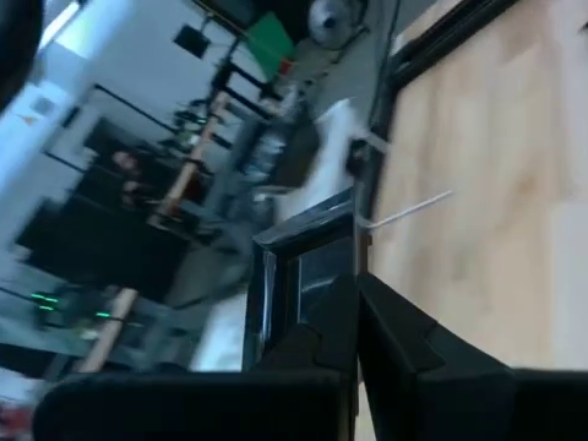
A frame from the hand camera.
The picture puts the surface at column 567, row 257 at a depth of 27 cm.
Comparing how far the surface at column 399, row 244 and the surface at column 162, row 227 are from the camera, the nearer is the surface at column 399, row 244.
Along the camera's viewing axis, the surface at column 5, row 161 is 346 cm out.
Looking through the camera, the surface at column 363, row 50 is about 356 cm away.
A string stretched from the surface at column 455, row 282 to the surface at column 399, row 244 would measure 11 cm.
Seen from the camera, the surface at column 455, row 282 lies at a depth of 35 cm.
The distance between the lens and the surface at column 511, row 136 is 38 cm.
